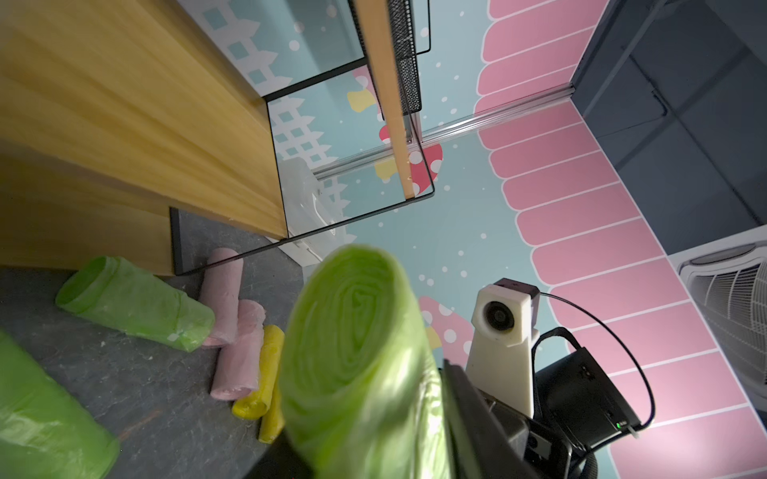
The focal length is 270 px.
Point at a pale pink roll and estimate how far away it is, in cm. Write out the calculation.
Pixel: (235, 381)
Opposite edges: (223, 347), (259, 355)
Span in pixels = √((259 − 223)² + (355 − 347)²) = 37 px
Physical span ≈ 5.1 cm
Distance = focal length × physical span ÷ span in pixels = 270 × 5.1 ÷ 37 = 37.2 cm
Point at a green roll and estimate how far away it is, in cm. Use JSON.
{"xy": [113, 293], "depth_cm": 25.2}
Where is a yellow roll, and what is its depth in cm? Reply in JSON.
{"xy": [249, 408], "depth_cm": 39.8}
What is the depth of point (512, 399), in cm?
19.0
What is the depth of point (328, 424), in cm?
6.2
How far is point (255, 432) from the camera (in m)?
0.425
